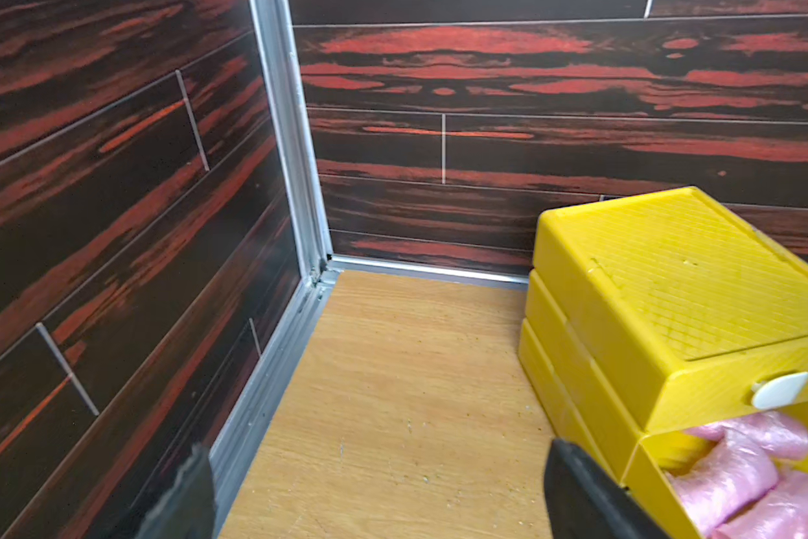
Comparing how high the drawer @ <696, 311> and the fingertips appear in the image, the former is higher.
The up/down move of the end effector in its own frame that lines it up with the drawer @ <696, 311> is 5.1 inches down.
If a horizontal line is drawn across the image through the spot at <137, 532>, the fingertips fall above it.
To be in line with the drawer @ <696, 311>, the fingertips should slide 10.1 inches to the right.
